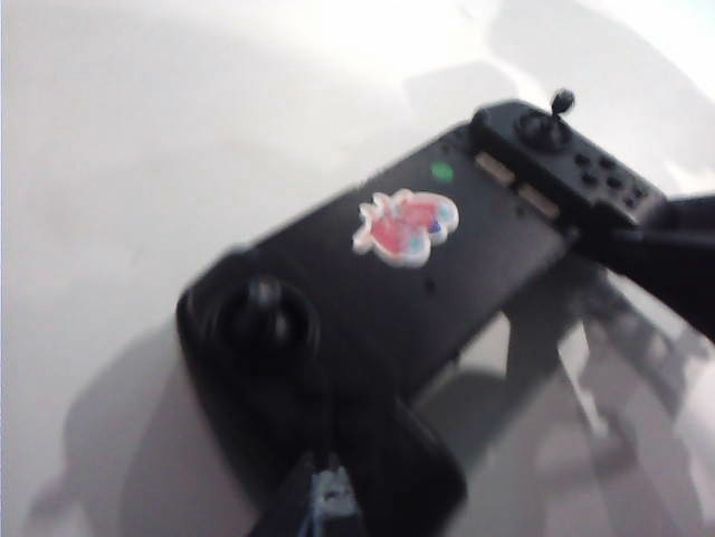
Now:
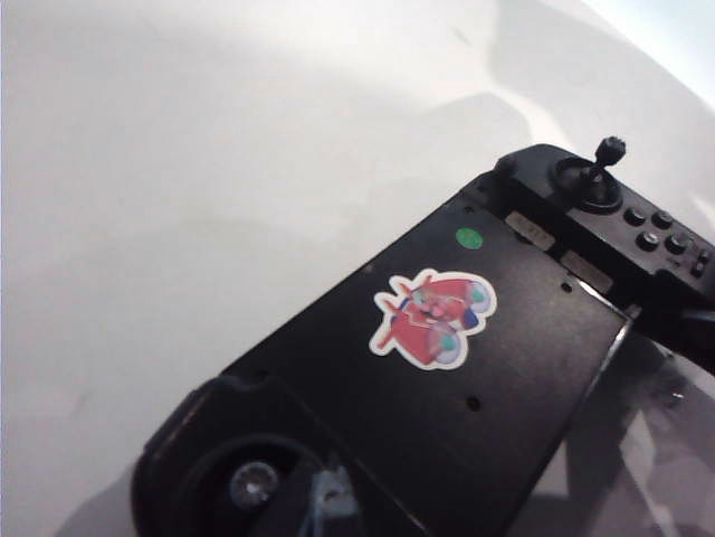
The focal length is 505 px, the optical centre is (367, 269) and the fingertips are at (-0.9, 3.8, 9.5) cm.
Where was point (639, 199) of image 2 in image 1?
[592, 145]
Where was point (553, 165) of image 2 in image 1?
[518, 115]
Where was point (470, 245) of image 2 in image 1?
[442, 175]
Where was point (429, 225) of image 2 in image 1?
[410, 159]
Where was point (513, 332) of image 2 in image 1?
[468, 240]
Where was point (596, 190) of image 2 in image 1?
[552, 136]
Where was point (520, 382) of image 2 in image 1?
[468, 274]
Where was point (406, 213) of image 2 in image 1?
[395, 151]
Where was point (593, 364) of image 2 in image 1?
[528, 265]
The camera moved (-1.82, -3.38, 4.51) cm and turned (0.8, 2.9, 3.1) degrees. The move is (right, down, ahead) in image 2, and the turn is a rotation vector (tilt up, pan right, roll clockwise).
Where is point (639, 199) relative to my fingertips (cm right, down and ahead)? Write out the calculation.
Same point in image 1: (592, 145)
Lens distortion: small
With the camera's turn undone = (592, 145) rotated by (-0.8, -2.9, -3.1) degrees = (555, 144)
Shift in x = 555 − 639 = -84 px
Pixels from centre = 555 − 367 = 188 px
Depth = (focal length × move right − pixels from centre × move ahead) ÷ shift = (505 × (-1.82) − 188 × 4.51) ÷ (-84) = (-919.1 − 847.88) ÷ (-84) = -1766.98 ÷ (-84) = 21.0 cm
Right of the camera = (x − centre x) × depth ÷ focal length = (639 − 367) × 21.0 ÷ 505 = 11.3 cm
Down from the camera = (y − centre y) × depth ÷ focal length = (199 − 269) × 21.0 ÷ 505 = -2.9 cm
Offset = (right, down, depth) − fingertips = (11.3, -2.9, 21.0) − (-0.9, 3.8, 9.5) = (12.2, -6.7, 11.5) cm
Would closing now pinch that exact spot? no
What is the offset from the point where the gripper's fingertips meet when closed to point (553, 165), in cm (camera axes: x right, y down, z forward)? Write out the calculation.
Same point in image 1: (518, 115)
Lens distortion: small
With the camera's turn undone = (518, 115) rotated by (-0.8, -2.9, -3.1) degrees = (482, 118)
Shift in x = 482 − 553 = -71 px
Pixels from centre = 482 − 367 = 115 px
Depth = (focal length × move right − pixels from centre × move ahead) ÷ shift = (505 × (-1.82) − 115 × 4.51) ÷ (-71) = (-919.1 − 518.65) ÷ (-71) = -1437.75 ÷ (-71) = 20.2 cm
Right of the camera = (x − centre x) × depth ÷ focal length = (553 − 367) × 20.2 ÷ 505 = 7.4 cm
Down from the camera = (y − centre y) × depth ÷ focal length = (165 − 269) × 20.2 ÷ 505 = -4.2 cm
Offset = (right, down, depth) − fingertips = (7.4, -4.2, 20.2) − (-0.9, 3.8, 9.5) = (8.3, -8.0, 10.7) cm
Would closing now pinch that exact spot? no
